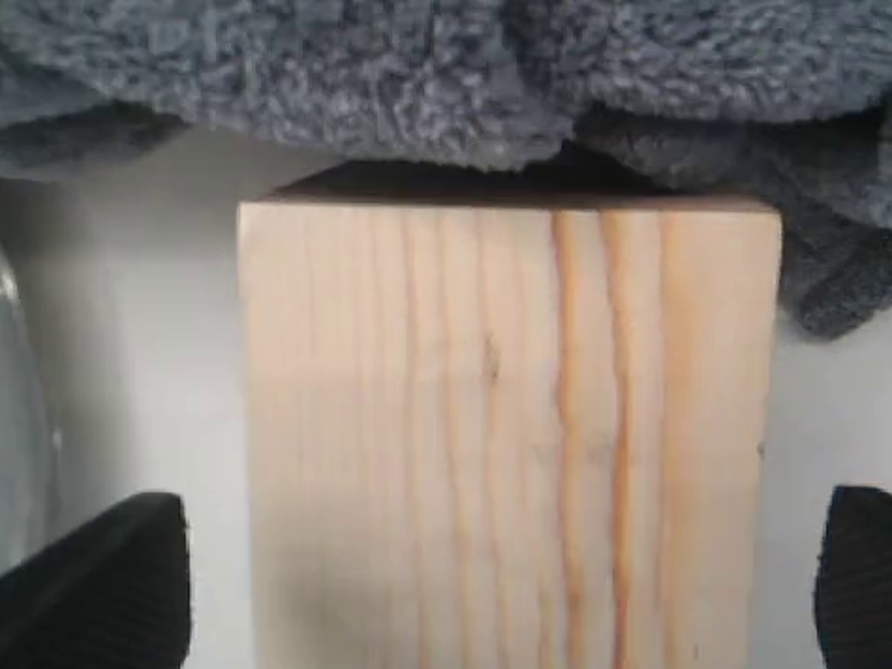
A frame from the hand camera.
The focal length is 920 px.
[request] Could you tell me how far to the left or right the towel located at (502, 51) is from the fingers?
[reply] left: 1 millimeter
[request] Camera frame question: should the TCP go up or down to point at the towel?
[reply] up
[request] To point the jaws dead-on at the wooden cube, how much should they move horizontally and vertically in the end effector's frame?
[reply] right: 0 millimeters, up: 8 millimeters
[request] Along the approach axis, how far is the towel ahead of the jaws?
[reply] 9 millimeters
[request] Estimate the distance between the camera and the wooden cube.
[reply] 139 millimeters
